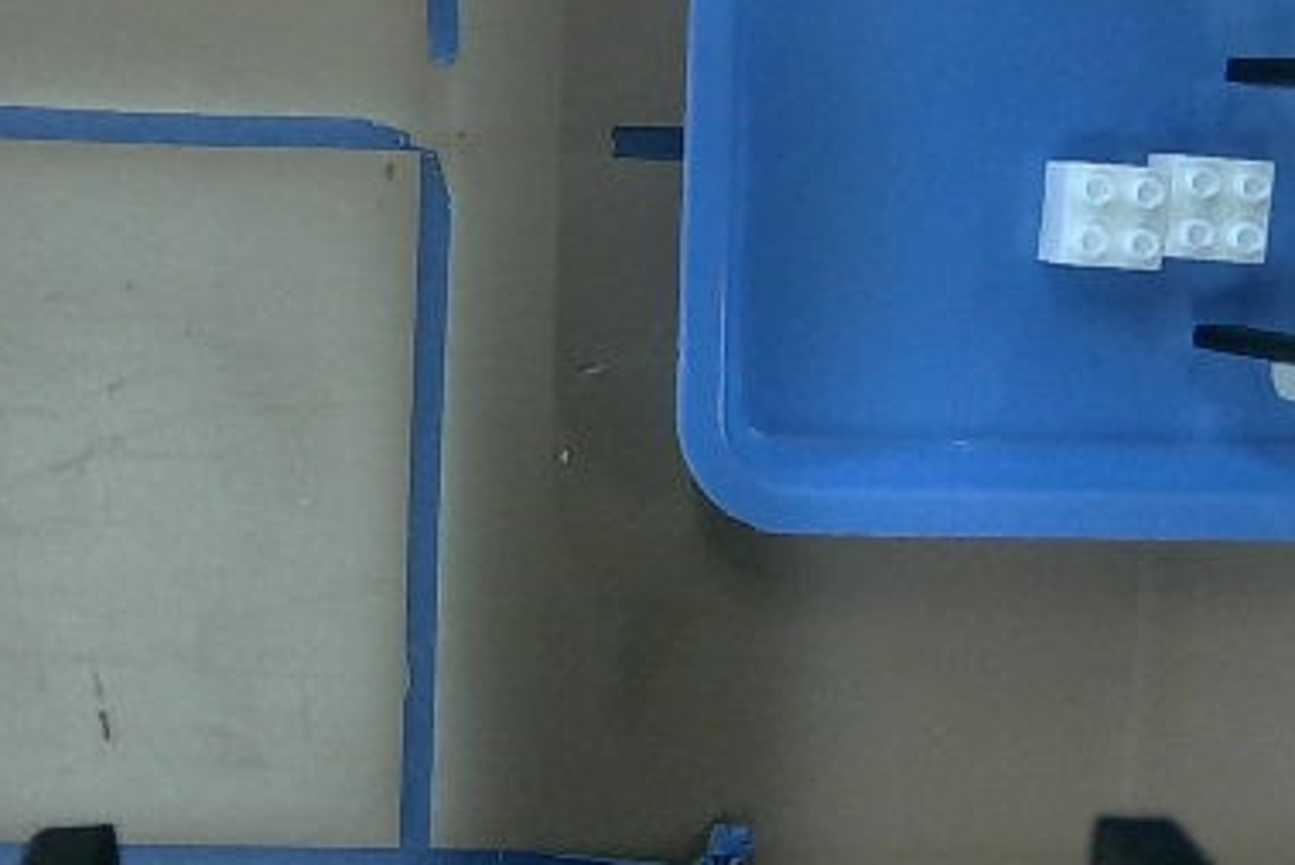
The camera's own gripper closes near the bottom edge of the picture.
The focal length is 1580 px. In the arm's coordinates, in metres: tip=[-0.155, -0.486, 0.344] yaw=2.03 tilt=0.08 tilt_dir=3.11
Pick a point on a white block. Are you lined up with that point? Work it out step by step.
White block: pixel (1101, 210)
Where the gripper would land: (494, 405)
Error right in the image ~ 0.189 m
Error up in the image ~ 0.060 m
Image right, in the arm's axes = (cos(yaw), sin(yaw)) = (cos(2.03), sin(2.03)) = (-0.443, 0.896)
Image up, in the arm's axes = (-sin(yaw), cos(yaw)) = (-0.896, -0.443)
Move = error right * image right + error up * image up = 0.189 * (-0.443, 0.896) + 0.060 * (-0.896, -0.443) = (-0.137, 0.143) m
New position = tip + move = (-0.155, -0.486) + (-0.137, 0.143) = (-0.292, -0.343) m
Distance to move = sqrt((-0.137)**2 + 0.143**2) = 0.198 m
Lined up (within 0.02 m)? 0.198 >= 0.02, so no
